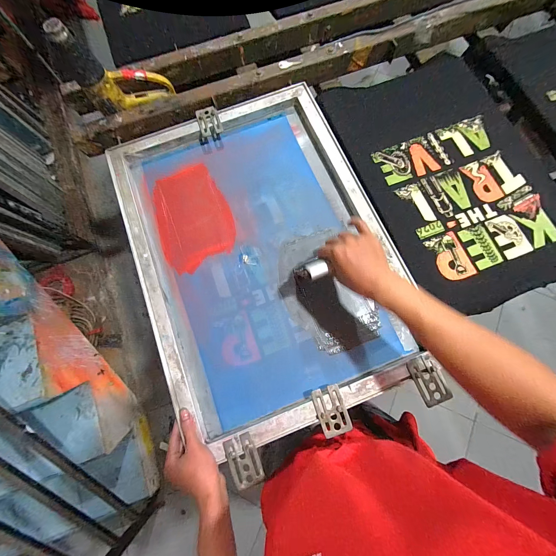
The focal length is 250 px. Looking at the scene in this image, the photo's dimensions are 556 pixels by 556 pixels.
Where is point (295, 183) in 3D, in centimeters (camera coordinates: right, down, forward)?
(4.1, -22.4, 58.8)

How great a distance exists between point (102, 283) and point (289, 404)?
4.829ft

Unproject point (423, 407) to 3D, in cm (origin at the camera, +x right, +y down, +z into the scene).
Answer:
(73.1, 65.2, 125.2)

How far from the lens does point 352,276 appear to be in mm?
368

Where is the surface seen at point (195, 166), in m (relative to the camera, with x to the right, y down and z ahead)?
(-0.201, -0.272, 0.605)

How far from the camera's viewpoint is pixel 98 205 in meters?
1.631

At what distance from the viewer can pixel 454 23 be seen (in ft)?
2.200

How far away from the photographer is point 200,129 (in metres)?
0.595

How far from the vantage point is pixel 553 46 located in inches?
26.95

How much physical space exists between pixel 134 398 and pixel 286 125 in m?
1.435

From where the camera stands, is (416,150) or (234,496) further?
(234,496)

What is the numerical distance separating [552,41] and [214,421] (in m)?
1.301

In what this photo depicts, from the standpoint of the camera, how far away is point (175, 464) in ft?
1.336

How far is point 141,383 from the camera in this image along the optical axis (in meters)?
1.414

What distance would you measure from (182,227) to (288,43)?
60.6 cm

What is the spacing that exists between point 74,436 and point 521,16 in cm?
210.6

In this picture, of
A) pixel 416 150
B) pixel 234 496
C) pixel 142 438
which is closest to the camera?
pixel 416 150

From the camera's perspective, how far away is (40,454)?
920mm

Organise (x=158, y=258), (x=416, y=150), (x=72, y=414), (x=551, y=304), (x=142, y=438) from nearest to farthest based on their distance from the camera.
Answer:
(x=158, y=258) < (x=416, y=150) < (x=72, y=414) < (x=142, y=438) < (x=551, y=304)

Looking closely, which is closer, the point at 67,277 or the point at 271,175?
the point at 271,175

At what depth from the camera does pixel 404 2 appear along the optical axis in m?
0.698

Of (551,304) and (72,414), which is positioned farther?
(551,304)

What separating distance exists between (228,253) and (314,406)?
348mm
